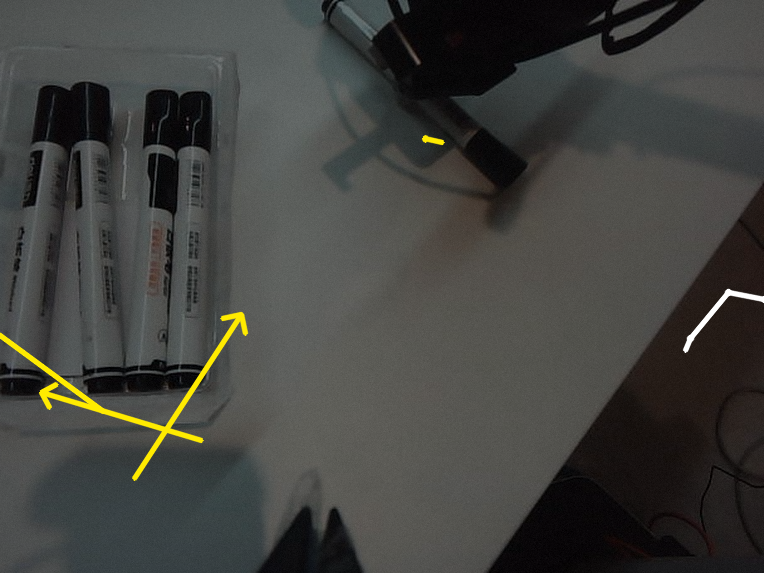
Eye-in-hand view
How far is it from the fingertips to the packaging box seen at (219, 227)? The straight-line distance between the gripper tips and the packaging box seen at (219, 227) is 18.7 cm.
